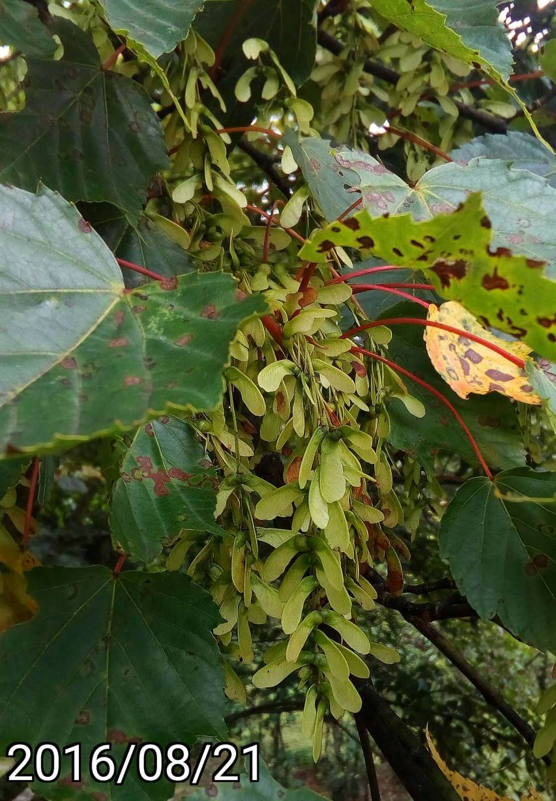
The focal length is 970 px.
[request] I'd like the distance from the camera to the green seed pod at (317, 502). (in inches) Tell me briefly.
[reply] Depth: 11.6 in.
[request] If I'm looking through this camera, how far away is the red petiole at (443, 328), in inches? Tell me briefly.
[reply] I'd say 12.8 in.
[request] The yellow leaf at (475, 356) is how far from the camera, in inches? Tell me briefly.
[reply] Roughly 13.5 in from the viewpoint.
